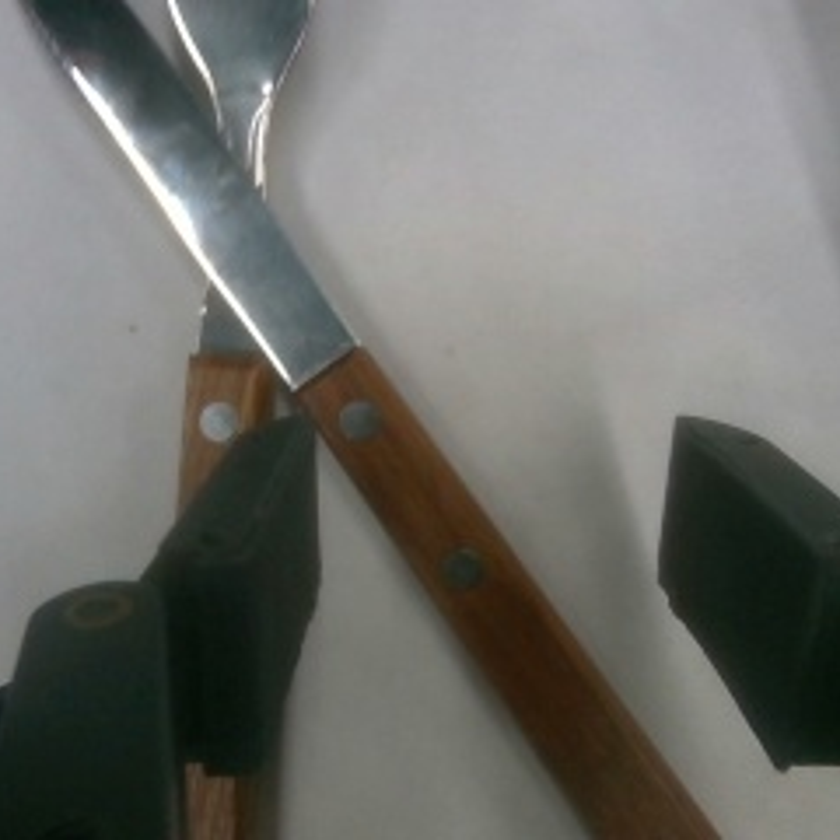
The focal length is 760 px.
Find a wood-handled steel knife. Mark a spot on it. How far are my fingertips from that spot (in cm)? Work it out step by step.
Where the fingertips would meet: at (482, 464), depth ≈ 11.2 cm
Wood-handled steel knife: at (596, 750), depth ≈ 11.4 cm
Forward = object depth − fingertip depth = 11.4 − 11.2 = 0.2 cm
Right of the fingertips ≈ 1.7 cm
Down from the fingertips ≈ 4.3 cm
Total distance = √(forward² + right² + down²) = √(0.2² + 1.7² + 4.3²) = 4.6 cm
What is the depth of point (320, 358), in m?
0.118
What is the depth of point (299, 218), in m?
0.129
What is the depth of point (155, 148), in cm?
12.2
